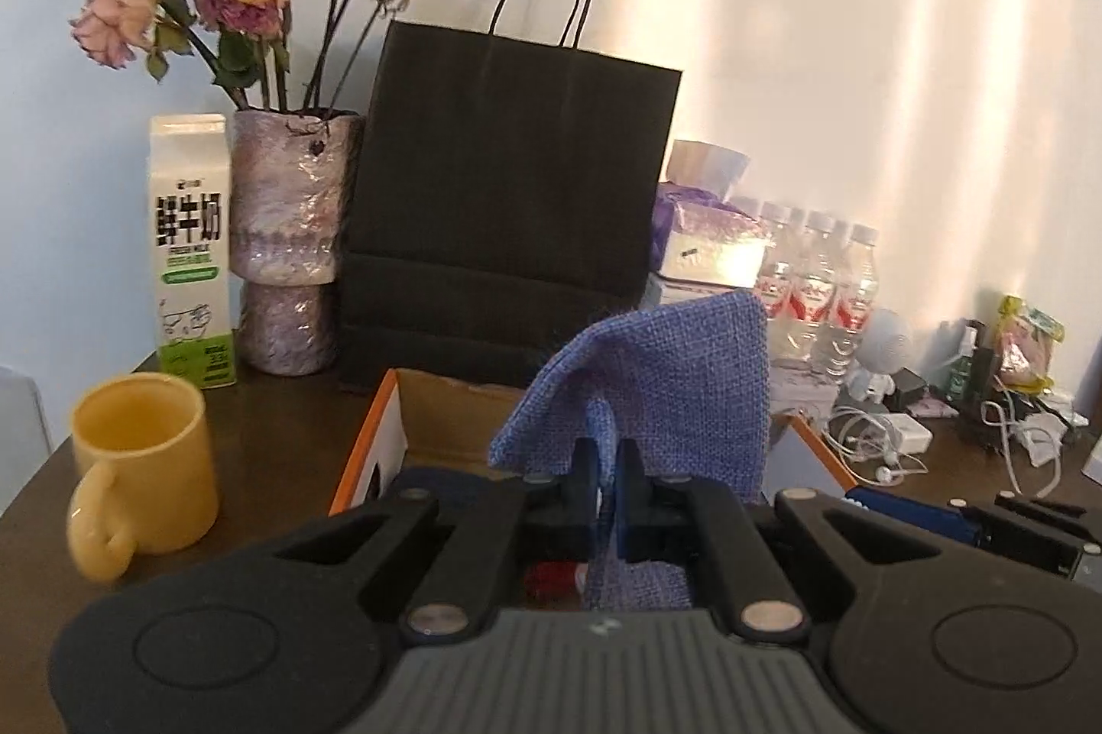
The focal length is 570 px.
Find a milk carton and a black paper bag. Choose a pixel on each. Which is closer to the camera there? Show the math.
Milk carton: at (191, 254), depth ≈ 37.0 cm
Black paper bag: at (504, 215), depth ≈ 46.7 cm
Depths: 37.0 < 46.7
Closer: milk carton
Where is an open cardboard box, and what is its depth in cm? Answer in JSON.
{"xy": [452, 405], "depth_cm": 40.8}
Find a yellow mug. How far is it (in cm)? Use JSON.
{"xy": [145, 476], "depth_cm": 22.4}
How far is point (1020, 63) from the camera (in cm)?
62.5
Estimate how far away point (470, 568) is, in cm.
6.8
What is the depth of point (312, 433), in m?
0.41
